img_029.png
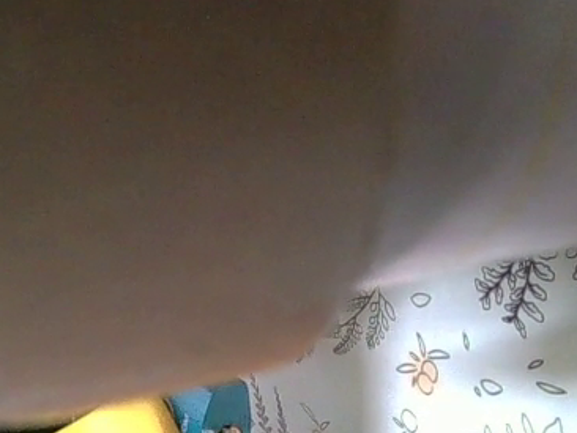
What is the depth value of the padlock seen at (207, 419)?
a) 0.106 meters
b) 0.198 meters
a) 0.106 meters
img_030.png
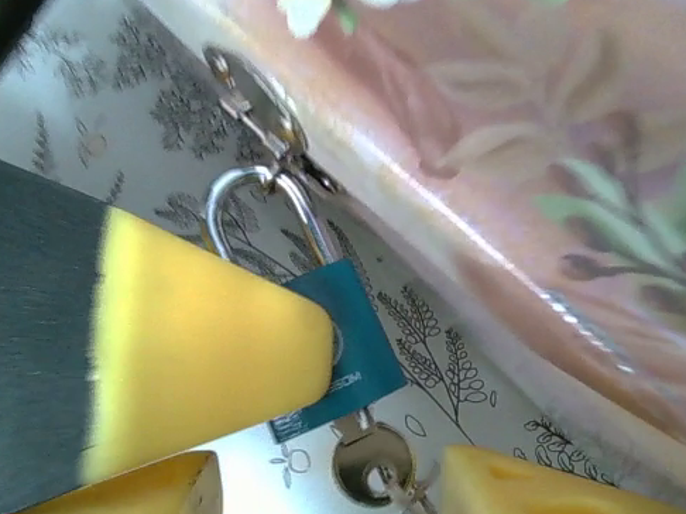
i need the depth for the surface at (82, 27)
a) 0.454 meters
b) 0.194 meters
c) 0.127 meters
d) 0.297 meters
b) 0.194 meters
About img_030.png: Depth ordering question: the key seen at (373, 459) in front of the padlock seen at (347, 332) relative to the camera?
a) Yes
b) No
b) No
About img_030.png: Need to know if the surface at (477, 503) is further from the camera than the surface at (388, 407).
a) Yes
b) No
b) No
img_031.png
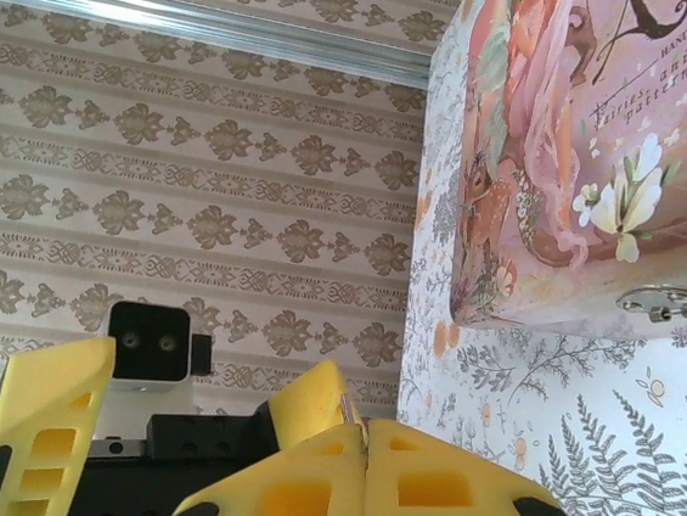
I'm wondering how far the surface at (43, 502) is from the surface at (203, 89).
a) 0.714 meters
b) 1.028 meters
a) 0.714 meters
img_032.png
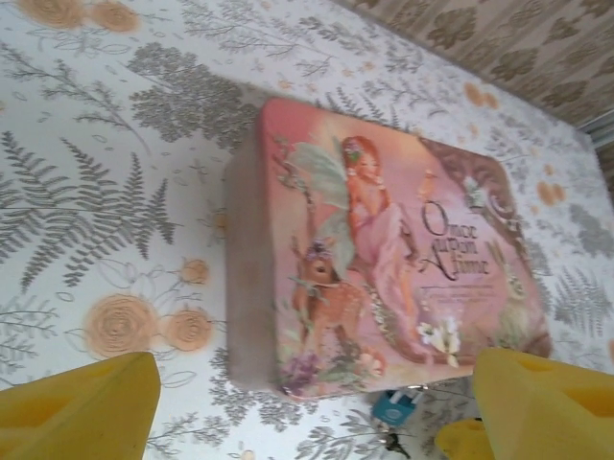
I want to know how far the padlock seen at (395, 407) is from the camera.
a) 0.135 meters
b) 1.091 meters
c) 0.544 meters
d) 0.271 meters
d) 0.271 meters
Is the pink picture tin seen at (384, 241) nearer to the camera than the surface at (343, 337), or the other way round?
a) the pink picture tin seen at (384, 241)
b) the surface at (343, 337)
b) the surface at (343, 337)
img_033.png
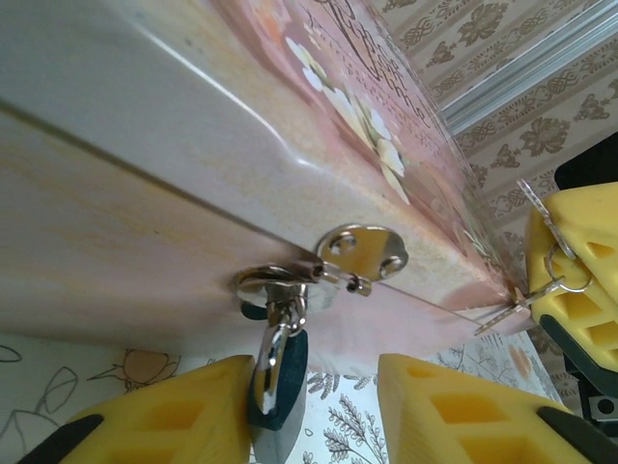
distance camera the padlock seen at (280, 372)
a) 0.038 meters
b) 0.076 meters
b) 0.076 meters
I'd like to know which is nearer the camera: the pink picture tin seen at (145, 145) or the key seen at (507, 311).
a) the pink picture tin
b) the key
a) the pink picture tin
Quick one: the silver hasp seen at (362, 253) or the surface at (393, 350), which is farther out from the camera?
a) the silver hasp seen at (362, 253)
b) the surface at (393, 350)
b) the surface at (393, 350)
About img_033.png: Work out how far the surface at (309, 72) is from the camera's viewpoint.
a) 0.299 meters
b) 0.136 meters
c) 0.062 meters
c) 0.062 meters
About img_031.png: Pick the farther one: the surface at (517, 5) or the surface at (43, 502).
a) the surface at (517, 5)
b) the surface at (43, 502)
a) the surface at (517, 5)
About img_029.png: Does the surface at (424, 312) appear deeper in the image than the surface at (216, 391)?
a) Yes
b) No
a) Yes
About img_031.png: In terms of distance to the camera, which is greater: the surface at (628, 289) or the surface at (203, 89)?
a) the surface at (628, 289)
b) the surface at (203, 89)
b) the surface at (203, 89)
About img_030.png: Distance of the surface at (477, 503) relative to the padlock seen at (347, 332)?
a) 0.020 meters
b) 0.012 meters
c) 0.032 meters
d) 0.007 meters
c) 0.032 meters
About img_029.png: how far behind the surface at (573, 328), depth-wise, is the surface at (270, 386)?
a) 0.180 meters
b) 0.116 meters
b) 0.116 meters
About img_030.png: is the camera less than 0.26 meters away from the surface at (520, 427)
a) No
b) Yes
b) Yes
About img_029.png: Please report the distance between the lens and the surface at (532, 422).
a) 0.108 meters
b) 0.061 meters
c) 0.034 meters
a) 0.108 meters
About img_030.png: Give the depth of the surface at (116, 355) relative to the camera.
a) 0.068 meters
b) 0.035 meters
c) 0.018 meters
a) 0.068 meters
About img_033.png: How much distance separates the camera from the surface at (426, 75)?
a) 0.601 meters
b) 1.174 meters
a) 0.601 meters
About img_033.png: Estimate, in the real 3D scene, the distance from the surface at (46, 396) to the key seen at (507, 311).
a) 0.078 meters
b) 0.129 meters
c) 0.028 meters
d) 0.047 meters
b) 0.129 meters
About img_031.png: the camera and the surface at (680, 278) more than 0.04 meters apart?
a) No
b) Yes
b) Yes
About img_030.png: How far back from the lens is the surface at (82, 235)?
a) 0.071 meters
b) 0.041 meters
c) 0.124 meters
a) 0.071 meters
